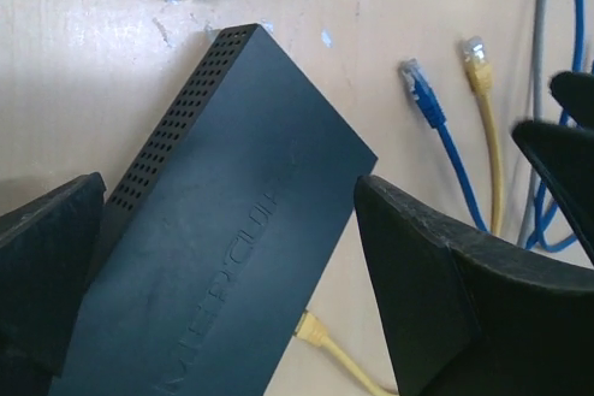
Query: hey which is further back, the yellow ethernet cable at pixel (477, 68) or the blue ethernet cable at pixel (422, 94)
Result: Checking the yellow ethernet cable at pixel (477, 68) against the blue ethernet cable at pixel (422, 94), the farther from the camera turns out to be the yellow ethernet cable.
